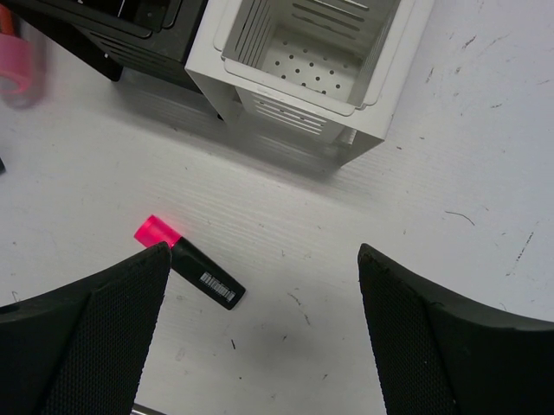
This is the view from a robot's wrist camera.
The spot at pixel (99, 67) sits 0.266m from the camera.
The z-distance from the camera to the white holder @ (286, 95) is 0.166m.
Taking depth into account, the pink-capped marker @ (186, 259) and the white holder @ (286, 95) are 0.174m apart.
